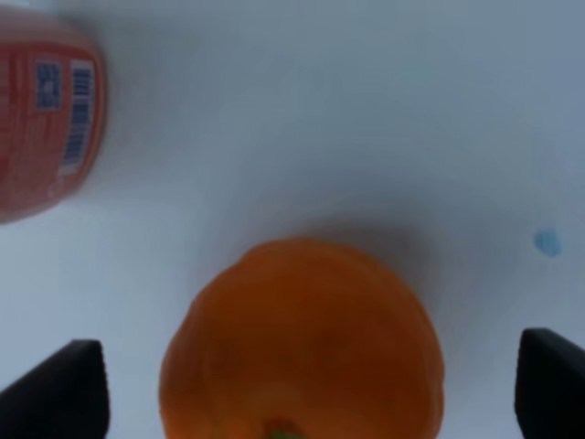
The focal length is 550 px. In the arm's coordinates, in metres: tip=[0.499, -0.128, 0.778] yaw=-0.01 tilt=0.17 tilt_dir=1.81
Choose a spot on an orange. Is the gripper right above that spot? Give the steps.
Orange: pixel (302, 338)
Spot straight below the gripper: (312, 364)
Gap right in the picture: about -0.002 m
Gap up in the picture: about 0.004 m
Picture right, in the arm's axes = (cos(yaw), sin(yaw)) = (cos(-0.01), sin(-0.01)) = (1.000, -0.010)
Picture up, in the arm's axes = (-sin(yaw), cos(yaw)) = (0.010, 1.000)
Move = gap right * picture right + gap up * picture up = -0.002 * (1.000, -0.010) + 0.004 * (0.010, 1.000) = (-0.002, 0.004) m
New position = tip + move = (0.499, -0.128) + (-0.002, 0.004) = (0.497, -0.124) m
Distance to move = sqrt((-0.002)^2 + 0.004^2) = 0.004 m
Lined up (within 0.02 m)? 0.004 < 0.02, so yes
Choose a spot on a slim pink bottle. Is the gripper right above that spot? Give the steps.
Slim pink bottle: pixel (46, 110)
Spot straight below the gripper: (312, 364)
Gap right in the picture: about -0.063 m
Gap up in the picture: about 0.053 m
Picture right, in the arm's axes = (cos(yaw), sin(yaw)) = (cos(-0.01), sin(-0.01)) = (1.000, -0.010)
Picture up, in the arm's axes = (-sin(yaw), cos(yaw)) = (0.010, 1.000)
Move = gap right * picture right + gap up * picture up = -0.063 * (1.000, -0.010) + 0.053 * (0.010, 1.000) = (-0.062, 0.054) m
New position = tip + move = (0.499, -0.128) + (-0.062, 0.054) = (0.437, -0.074) m
Distance to move = sqrt((-0.062)^2 + 0.054^2) = 0.082 m
Lined up (within 0.02 m)? 0.082 >= 0.02, so no
